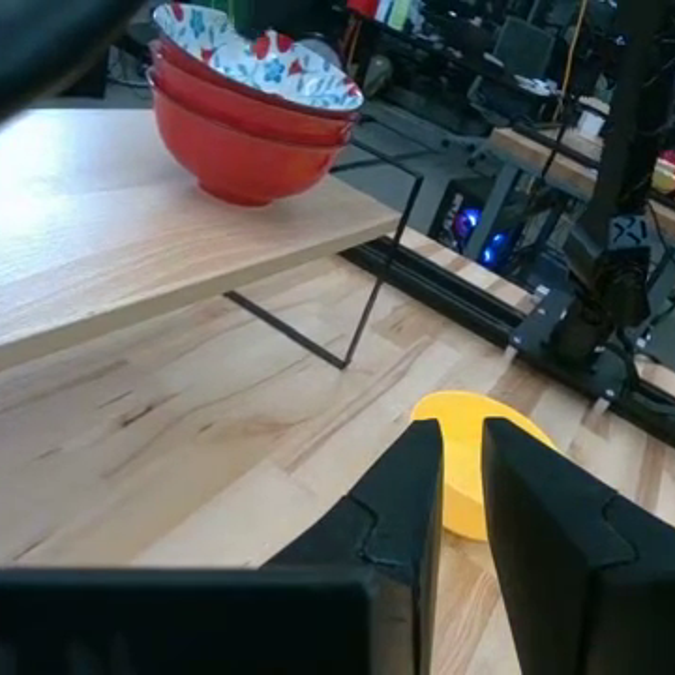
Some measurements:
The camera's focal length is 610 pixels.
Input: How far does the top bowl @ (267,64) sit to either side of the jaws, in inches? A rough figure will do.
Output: left by 4 in
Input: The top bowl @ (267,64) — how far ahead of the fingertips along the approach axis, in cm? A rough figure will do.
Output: 30 cm
